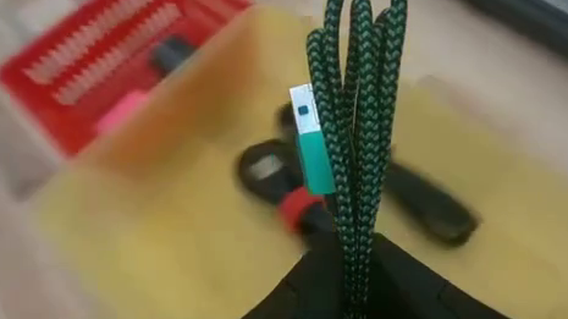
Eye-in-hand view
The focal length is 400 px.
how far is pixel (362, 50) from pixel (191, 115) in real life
About 195 millimetres.

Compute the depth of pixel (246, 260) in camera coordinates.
About 255 millimetres.

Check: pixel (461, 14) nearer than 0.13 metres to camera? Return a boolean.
False

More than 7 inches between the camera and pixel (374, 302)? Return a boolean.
False

